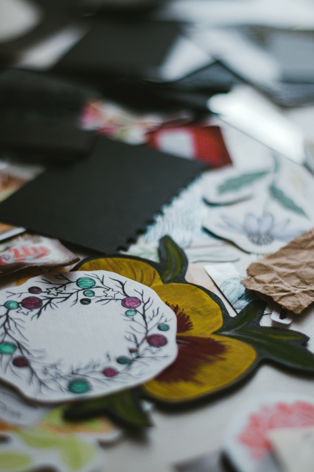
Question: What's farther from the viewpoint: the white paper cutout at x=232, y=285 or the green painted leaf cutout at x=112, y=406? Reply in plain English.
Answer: The white paper cutout is deeper.

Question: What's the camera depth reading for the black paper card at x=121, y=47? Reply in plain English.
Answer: Roughly 16.3 inches.

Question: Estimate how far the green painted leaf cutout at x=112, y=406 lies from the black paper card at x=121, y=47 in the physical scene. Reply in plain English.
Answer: I get 12.3 inches.

